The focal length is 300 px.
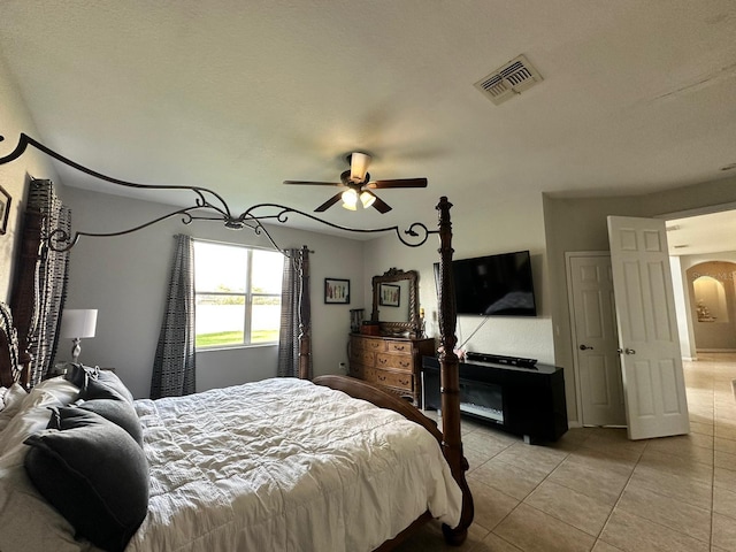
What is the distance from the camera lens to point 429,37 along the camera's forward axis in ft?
4.86

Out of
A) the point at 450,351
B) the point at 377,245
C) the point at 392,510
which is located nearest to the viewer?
the point at 392,510

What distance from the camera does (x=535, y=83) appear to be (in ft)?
5.86

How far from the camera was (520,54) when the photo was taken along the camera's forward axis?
159 centimetres

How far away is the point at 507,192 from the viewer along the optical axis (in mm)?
3496

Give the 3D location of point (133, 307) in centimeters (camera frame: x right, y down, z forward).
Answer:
(-278, 38, 356)

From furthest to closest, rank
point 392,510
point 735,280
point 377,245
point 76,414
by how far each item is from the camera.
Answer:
point 735,280 → point 377,245 → point 392,510 → point 76,414

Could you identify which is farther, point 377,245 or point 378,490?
point 377,245

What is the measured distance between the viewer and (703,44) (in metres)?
1.54

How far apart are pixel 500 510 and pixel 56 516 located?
7.75 feet

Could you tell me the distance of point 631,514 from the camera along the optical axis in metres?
1.99

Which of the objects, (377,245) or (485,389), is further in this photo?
(377,245)

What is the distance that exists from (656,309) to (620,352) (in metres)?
0.62

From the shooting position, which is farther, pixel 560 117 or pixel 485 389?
pixel 485 389

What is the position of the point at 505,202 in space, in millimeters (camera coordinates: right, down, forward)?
(1746, -928, 3803)

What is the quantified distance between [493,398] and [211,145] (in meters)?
3.73

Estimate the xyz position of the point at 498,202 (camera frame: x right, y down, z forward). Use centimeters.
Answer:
(167, -93, 382)

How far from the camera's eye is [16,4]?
1316mm

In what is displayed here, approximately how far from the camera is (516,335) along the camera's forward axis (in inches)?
143

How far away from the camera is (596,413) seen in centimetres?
344

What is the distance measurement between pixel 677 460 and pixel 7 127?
5.50 metres

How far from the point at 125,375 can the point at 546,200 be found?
5.36m

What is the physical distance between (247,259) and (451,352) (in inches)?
147
